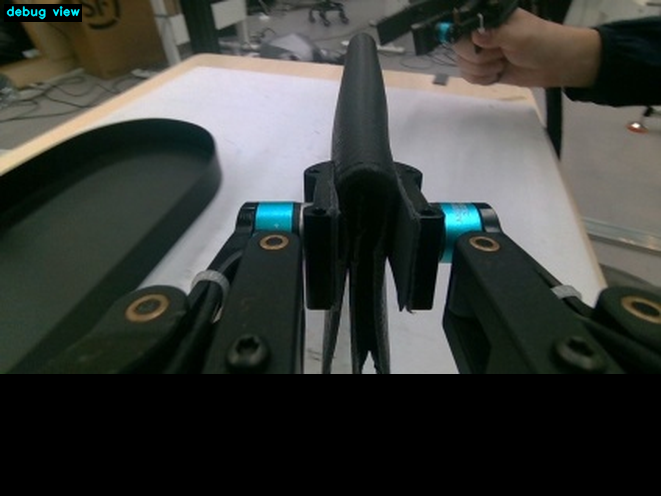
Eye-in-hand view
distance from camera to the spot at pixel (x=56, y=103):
1.874 m
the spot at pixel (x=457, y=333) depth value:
0.075 m
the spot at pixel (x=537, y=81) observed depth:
0.354 m
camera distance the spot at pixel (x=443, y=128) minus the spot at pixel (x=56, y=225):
0.119 m
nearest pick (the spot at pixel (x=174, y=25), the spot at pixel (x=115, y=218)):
The spot at pixel (x=115, y=218)
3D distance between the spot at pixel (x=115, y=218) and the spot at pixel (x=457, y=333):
0.277 m
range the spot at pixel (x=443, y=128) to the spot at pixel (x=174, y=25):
2.008 m
